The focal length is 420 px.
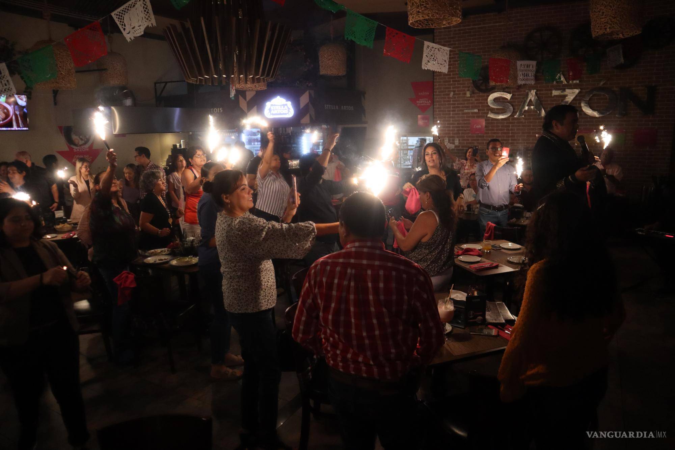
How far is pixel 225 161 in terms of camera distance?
5.70 m

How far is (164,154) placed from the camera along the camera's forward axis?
1263cm

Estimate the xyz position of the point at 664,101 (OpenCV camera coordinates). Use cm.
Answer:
(639, -241, 815)

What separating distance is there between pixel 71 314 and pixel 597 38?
9.18 m

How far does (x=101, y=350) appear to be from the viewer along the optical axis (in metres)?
4.48

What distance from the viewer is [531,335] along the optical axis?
6.13 feet

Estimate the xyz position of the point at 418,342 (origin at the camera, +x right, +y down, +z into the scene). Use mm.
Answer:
(442, 640, 2271)

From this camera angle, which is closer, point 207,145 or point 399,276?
point 399,276

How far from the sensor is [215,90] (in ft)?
42.0

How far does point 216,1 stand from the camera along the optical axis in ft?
5.49

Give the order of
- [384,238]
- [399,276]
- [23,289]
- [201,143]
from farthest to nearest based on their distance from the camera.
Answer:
[201,143], [384,238], [23,289], [399,276]

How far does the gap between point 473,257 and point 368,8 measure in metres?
6.75

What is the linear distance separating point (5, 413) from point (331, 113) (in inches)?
403

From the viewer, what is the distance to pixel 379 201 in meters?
1.92

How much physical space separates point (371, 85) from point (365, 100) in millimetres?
466

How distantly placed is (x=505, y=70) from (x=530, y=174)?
6.32 feet

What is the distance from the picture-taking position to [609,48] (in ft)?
26.8

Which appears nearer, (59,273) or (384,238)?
(59,273)

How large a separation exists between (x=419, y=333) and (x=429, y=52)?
4.56m

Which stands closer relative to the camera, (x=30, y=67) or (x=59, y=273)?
(x=59, y=273)

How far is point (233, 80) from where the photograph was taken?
6.40 feet

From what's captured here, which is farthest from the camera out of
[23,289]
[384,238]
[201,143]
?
[201,143]

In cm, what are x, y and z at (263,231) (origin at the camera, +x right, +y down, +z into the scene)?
(-44, 4, 249)
